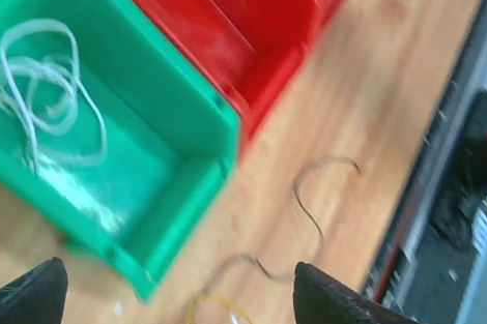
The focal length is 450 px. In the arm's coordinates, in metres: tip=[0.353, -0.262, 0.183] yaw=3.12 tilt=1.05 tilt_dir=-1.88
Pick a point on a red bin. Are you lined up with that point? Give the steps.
Red bin: pixel (242, 16)
Where the gripper would land if it went straight down: (98, 266)
Error right in the image ≈ 0.128 m
Error up in the image ≈ 0.198 m
Image right, in the arm's axes = (cos(yaw), sin(yaw)) = (cos(3.12), sin(3.12)) = (-1.000, 0.022)
Image up, in the arm's axes = (-sin(yaw), cos(yaw)) = (-0.022, -1.000)
Move = error right * image right + error up * image up = 0.128 * (-1.000, 0.022) + 0.198 * (-0.022, -1.000) = (-0.132, -0.195) m
Target = tip + move = (0.353, -0.262) + (-0.132, -0.195) = (0.221, -0.457) m
Length of the move = sqrt((-0.132)^2 + (-0.195)^2) = 0.235 m
Lined up (within 0.02 m)? 0.235 >= 0.02, so no
